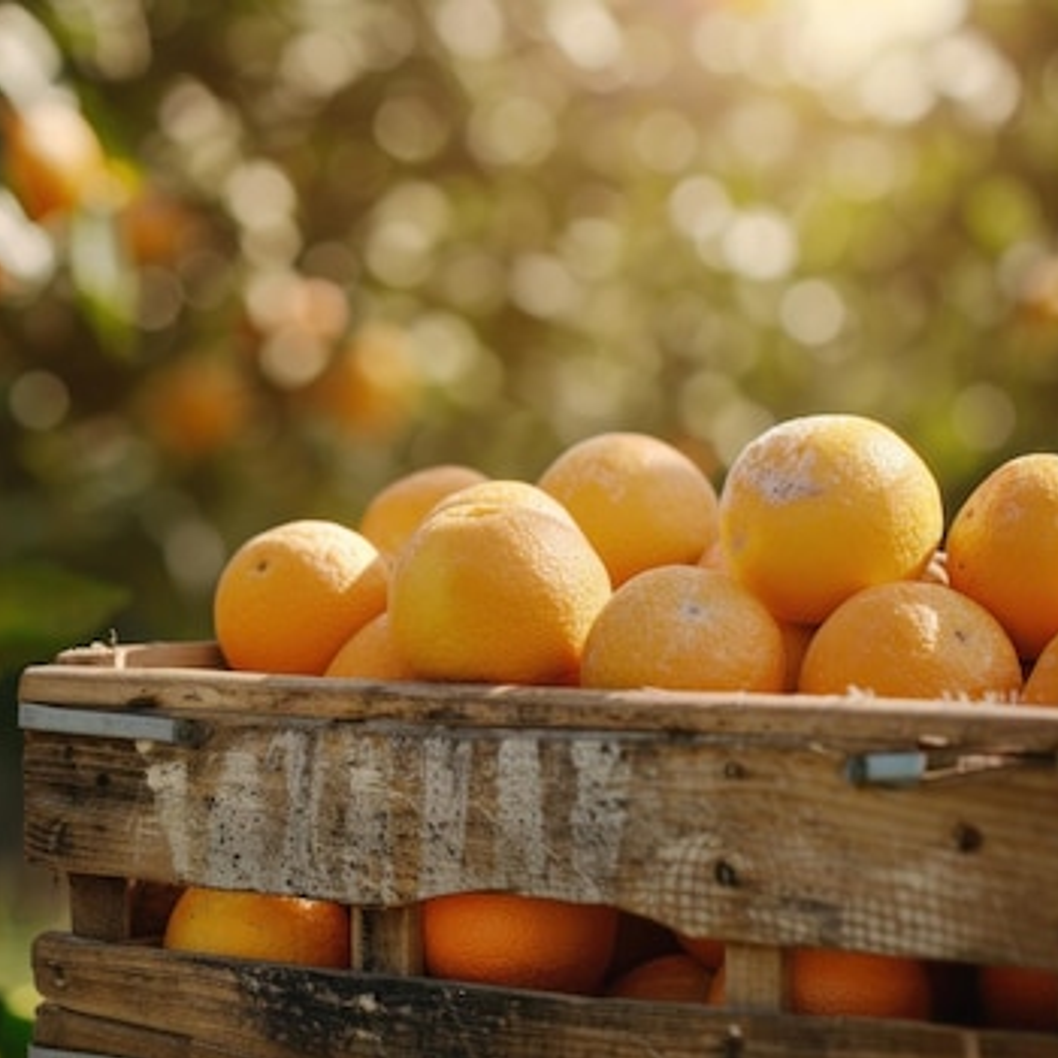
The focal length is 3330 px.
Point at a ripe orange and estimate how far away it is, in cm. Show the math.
Pixel: (911, 648)
Edge pixels: (808, 645), (1014, 651)
Size in pixels = √((1014 − 808)² + (651 − 645)²) = 206 px
Actual size ≈ 6.9 cm
Depth = focal length × actual size / size in pixels = 3330 × 6.9 / 206 = 111.5 cm
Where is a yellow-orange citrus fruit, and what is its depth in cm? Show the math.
Pixel: (826, 512)
Edge pixels: (720, 545), (935, 479)
Size in pixels = √((935 − 720)² + (545 − 479)²) = 225 px
Actual size ≈ 7.8 cm
Depth = focal length × actual size / size in pixels = 3330 × 7.8 / 225 = 115.4 cm
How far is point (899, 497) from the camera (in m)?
1.149
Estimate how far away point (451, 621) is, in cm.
114.3
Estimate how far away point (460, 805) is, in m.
1.119
